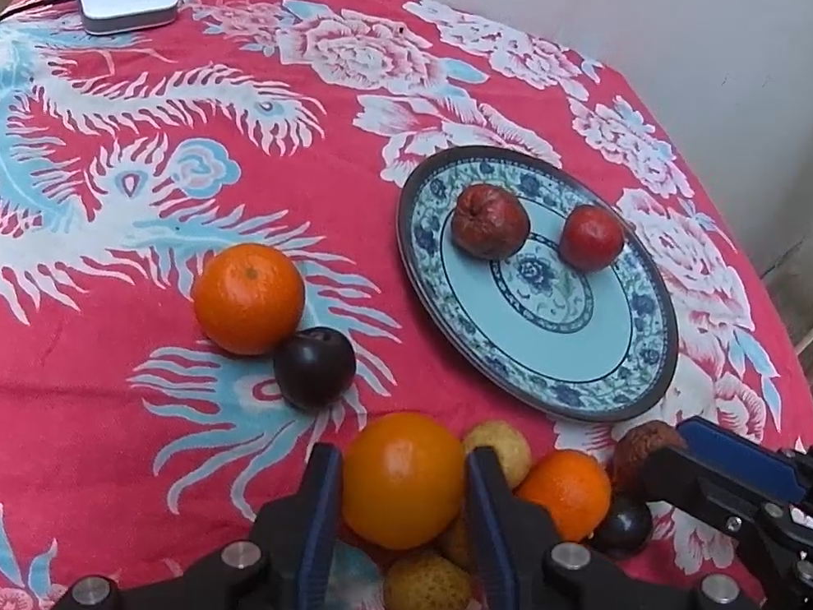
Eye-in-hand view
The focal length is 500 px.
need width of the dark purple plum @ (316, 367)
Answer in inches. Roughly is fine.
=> Roughly 1 in
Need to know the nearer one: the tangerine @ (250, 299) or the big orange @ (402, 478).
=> The big orange
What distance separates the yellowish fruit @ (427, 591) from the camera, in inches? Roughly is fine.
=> Roughly 5 in
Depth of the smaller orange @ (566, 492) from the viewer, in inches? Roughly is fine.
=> Roughly 5 in
